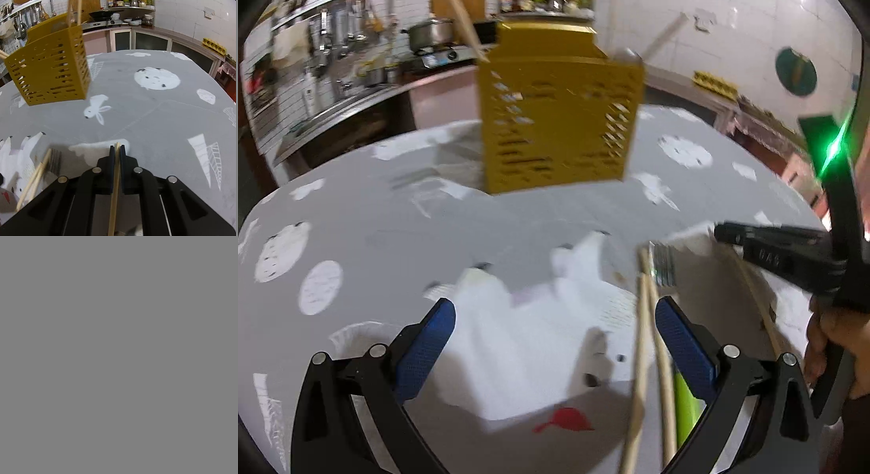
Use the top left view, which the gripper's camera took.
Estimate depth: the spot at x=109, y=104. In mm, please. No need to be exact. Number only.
184
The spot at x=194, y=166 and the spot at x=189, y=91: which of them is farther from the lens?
spot at x=189, y=91
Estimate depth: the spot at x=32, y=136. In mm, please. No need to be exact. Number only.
148
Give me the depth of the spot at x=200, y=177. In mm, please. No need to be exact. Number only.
102
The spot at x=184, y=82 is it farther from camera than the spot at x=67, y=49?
yes
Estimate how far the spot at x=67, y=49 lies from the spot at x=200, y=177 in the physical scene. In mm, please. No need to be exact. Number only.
252
